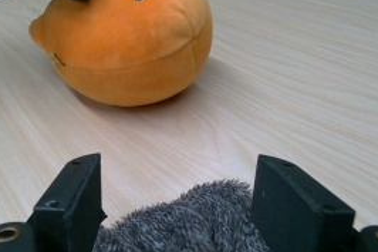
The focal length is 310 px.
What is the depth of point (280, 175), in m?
0.09
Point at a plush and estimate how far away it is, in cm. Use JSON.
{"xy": [131, 47], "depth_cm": 21.6}
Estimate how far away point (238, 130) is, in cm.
23.8
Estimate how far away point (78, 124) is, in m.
0.27
